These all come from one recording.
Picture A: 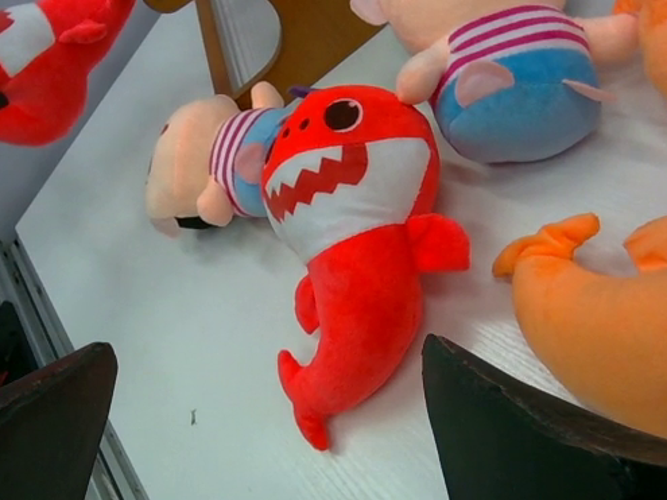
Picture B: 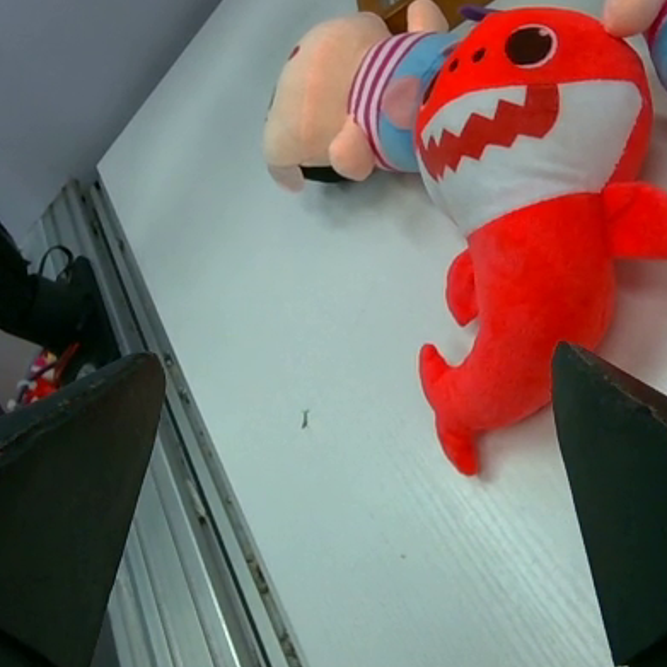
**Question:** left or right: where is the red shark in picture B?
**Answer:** right

